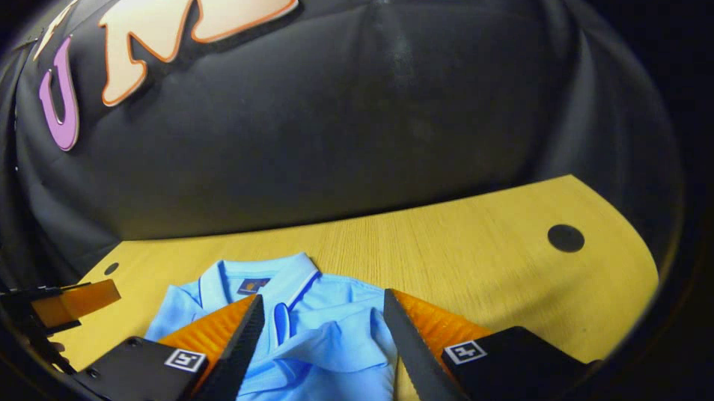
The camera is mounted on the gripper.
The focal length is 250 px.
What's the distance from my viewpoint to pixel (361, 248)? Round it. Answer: 29 cm
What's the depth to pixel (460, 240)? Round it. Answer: 26 cm
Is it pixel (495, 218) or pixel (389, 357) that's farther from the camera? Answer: pixel (495, 218)
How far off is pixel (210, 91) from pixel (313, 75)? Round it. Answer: 14 cm
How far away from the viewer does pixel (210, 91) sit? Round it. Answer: 24 cm
